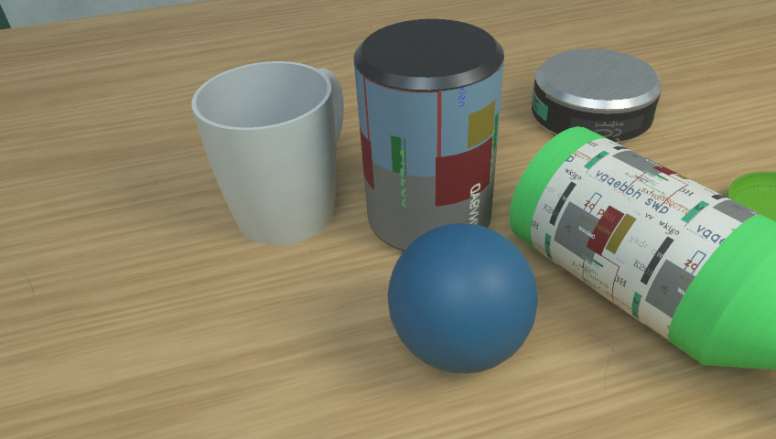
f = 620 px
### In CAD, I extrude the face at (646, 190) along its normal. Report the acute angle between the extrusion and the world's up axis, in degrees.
15°

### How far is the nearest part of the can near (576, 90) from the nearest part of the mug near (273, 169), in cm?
14 cm

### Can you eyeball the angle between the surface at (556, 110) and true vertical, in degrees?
0°

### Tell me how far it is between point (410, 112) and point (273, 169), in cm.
8 cm

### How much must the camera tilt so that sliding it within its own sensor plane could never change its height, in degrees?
50°

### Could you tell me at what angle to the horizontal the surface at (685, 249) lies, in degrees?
39°

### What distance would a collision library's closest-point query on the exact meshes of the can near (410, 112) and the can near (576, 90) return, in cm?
8 cm

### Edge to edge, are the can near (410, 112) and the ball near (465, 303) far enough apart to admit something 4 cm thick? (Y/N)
N

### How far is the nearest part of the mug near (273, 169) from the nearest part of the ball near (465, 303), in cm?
8 cm

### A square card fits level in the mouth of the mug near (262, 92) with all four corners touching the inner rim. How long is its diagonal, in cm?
7 cm

